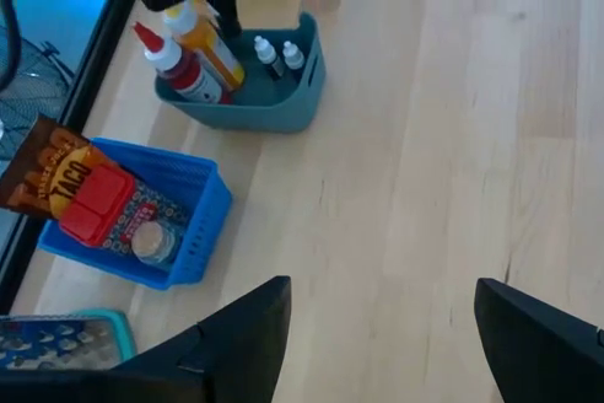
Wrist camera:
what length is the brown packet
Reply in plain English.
Maybe 7.4cm.
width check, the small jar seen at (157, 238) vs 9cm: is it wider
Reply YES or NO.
NO
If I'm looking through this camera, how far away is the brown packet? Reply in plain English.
Its depth is about 32.0cm.
